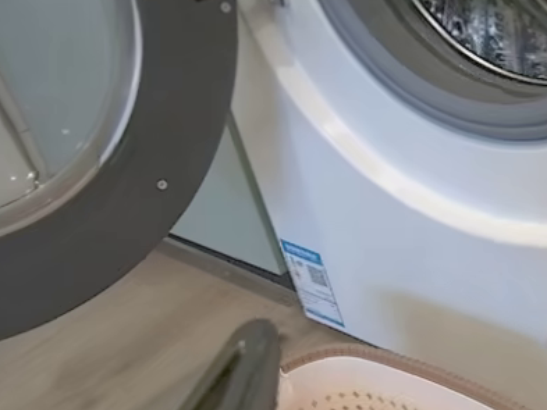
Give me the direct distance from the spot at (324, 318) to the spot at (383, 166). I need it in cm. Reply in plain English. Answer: Just about 27.8 cm.
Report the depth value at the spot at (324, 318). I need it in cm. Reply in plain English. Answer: It's about 80.6 cm away.
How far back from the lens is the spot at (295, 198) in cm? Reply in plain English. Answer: 70.7 cm or so.
